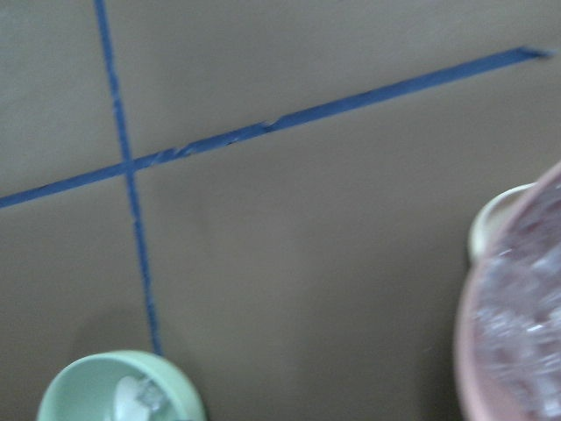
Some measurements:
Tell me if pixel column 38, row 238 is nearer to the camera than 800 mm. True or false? true
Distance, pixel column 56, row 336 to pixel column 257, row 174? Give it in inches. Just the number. 9.6
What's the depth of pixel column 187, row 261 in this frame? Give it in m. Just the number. 0.335
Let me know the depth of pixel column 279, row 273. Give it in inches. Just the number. 12.4
